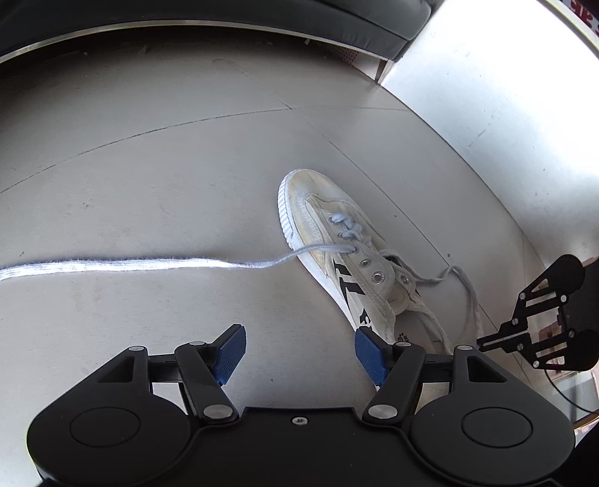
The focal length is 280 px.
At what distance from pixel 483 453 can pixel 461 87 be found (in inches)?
43.61

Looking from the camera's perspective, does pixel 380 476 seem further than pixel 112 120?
No

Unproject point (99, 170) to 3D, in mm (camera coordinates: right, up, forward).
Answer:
(-218, 97, 232)

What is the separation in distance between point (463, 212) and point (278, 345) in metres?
0.556

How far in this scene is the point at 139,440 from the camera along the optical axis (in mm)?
45

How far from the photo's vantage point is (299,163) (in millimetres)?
384

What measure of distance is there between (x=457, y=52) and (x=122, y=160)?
3.529ft

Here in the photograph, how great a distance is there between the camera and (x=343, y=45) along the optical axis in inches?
24.57

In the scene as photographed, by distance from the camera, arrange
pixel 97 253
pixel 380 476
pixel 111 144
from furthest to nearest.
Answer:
pixel 111 144 → pixel 97 253 → pixel 380 476

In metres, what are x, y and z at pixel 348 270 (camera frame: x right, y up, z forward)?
(0.040, -0.008, 0.240)

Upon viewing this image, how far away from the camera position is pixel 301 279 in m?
0.275

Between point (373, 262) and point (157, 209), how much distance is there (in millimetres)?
211

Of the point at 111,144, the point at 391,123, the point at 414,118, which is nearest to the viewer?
the point at 111,144

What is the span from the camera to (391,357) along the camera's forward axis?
100 mm

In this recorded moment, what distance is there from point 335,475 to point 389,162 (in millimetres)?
568

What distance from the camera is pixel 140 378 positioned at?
70 mm

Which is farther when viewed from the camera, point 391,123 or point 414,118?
point 414,118

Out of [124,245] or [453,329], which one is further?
[453,329]

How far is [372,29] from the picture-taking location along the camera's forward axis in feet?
1.983

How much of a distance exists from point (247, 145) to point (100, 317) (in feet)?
0.945

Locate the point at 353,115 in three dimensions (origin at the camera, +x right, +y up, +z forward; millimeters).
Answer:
(120, 342, 589)

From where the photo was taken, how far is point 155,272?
0.702 feet

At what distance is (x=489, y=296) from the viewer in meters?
0.432
